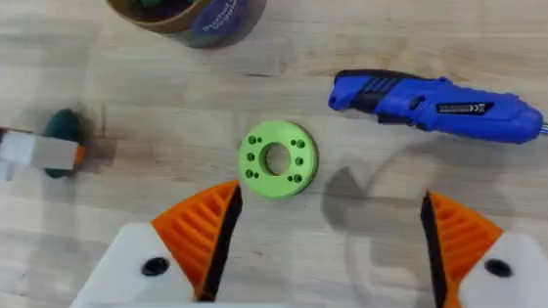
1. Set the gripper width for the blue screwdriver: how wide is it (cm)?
4.9
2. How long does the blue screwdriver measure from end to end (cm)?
20.0
